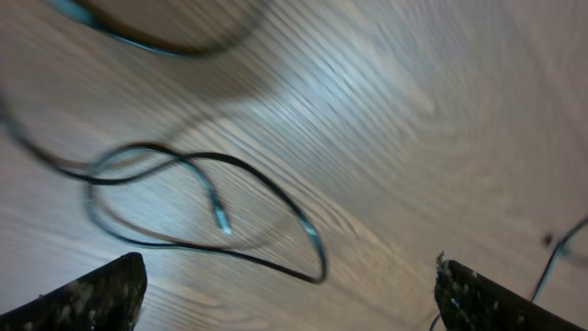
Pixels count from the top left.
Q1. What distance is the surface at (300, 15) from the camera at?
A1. 211 mm.

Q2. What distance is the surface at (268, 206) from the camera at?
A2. 275 mm.

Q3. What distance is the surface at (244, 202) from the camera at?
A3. 269 mm.

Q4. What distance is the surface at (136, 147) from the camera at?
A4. 230 mm.

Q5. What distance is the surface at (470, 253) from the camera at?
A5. 353 mm.

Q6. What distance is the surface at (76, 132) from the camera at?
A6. 218 mm.

